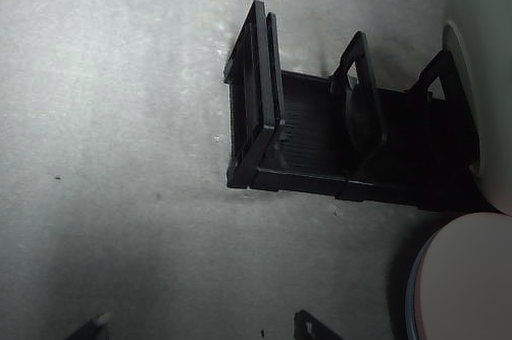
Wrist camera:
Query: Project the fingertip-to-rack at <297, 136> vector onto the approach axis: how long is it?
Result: approx. 29.3 cm
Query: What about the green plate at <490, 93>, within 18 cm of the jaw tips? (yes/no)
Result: no
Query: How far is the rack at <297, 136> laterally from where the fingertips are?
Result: right 8.0 cm
